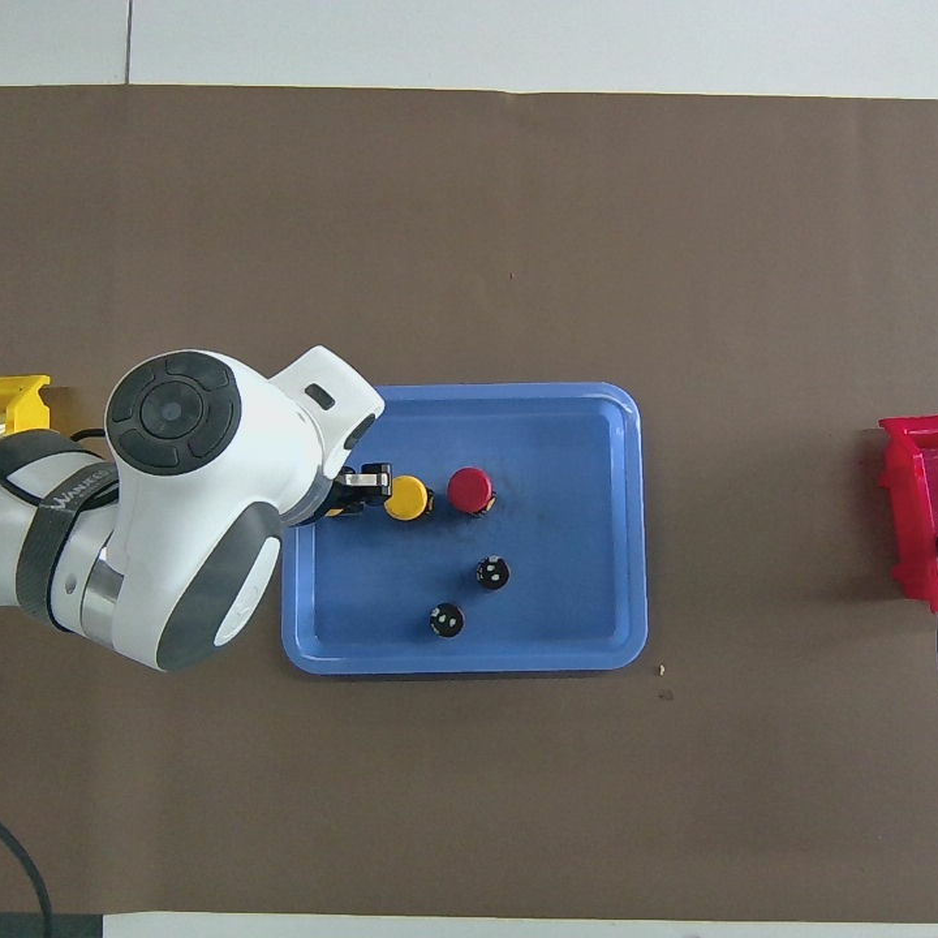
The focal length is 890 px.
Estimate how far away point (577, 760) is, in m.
0.829
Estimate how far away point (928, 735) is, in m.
0.831
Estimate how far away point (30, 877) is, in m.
0.809
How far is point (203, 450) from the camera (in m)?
0.453
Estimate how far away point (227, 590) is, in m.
0.490
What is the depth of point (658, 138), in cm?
88.9
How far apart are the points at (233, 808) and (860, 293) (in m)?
0.772
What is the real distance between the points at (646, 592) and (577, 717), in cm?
13.4
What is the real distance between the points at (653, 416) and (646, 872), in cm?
42.3
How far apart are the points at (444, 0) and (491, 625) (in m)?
0.635
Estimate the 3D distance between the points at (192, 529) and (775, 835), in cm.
61.9
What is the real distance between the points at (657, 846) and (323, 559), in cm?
40.6
